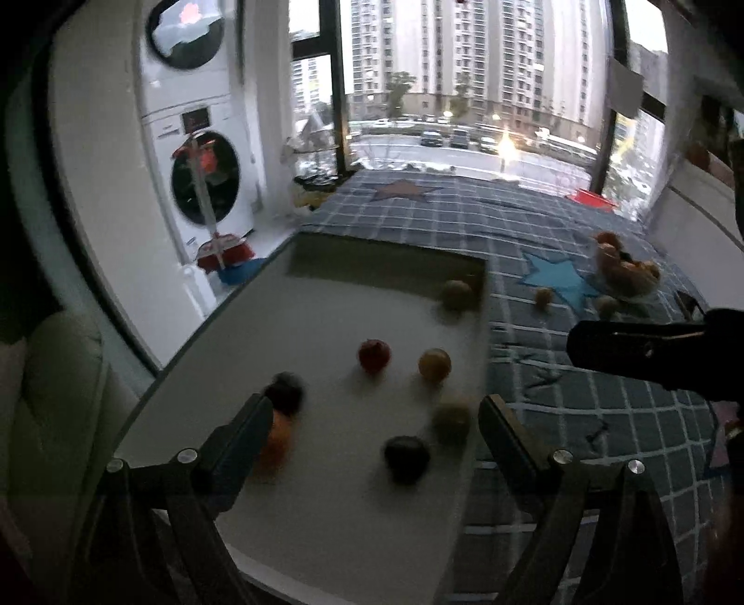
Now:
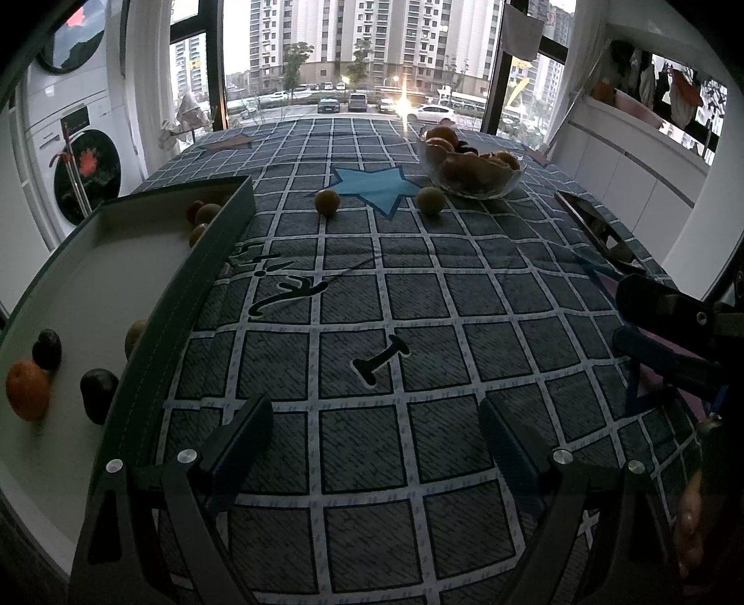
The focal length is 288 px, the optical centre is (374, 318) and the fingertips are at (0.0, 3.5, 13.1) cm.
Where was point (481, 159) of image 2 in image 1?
[637, 270]
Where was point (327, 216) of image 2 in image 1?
[541, 309]
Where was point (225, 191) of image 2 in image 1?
[461, 267]
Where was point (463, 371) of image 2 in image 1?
[633, 445]
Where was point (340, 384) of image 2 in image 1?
[579, 450]
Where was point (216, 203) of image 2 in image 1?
[461, 280]
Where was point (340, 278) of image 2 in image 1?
[568, 373]
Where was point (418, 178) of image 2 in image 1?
[587, 275]
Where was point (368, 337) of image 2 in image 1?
[589, 420]
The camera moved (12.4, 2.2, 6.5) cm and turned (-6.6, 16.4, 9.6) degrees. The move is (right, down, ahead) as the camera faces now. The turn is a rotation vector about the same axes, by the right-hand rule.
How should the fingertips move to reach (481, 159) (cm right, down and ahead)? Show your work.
Same point in image 1: (637, 270)
Lens distortion: large, but it mostly cancels out here
Without the rotation = (637, 270) rotated by (6.6, -16.4, -9.6) degrees = (508, 216)
Shift in y = 216 - 159 = 57 px
Pixels from centre = 216 - 318 = -102 px
Depth = (focal length * move down - pixels from centre * move ahead) / shift = (288 * 2.2 - (-102) * 6.5) / 57 = (633.6 - (-663)) / 57 = 1296.6 / 57 = 22.7 cm
Right of the camera ≈ 10.0 cm
Down from the camera ≈ -14.9 cm
From the fingertips = (right, down, depth) - fingertips = (10.0, -14.9, 22.7) - (0.0, 3.5, 13.1) = (10.0, -18.4, 9.6) cm
Would closing now pinch that exact spot? no
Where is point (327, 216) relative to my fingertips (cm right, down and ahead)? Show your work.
Same point in image 1: (541, 309)
Lens distortion: too large to triangulate
Depth ≈ 22.6 cm
Right of the camera ≈ -3.9 cm
Down from the camera ≈ -8.5 cm
From the fingertips = (right, down, depth) - fingertips = (-3.9, -8.5, 22.6) - (0.0, 3.5, 13.1) = (-3.9, -12.0, 9.5) cm
Would closing now pinch that exact spot? no
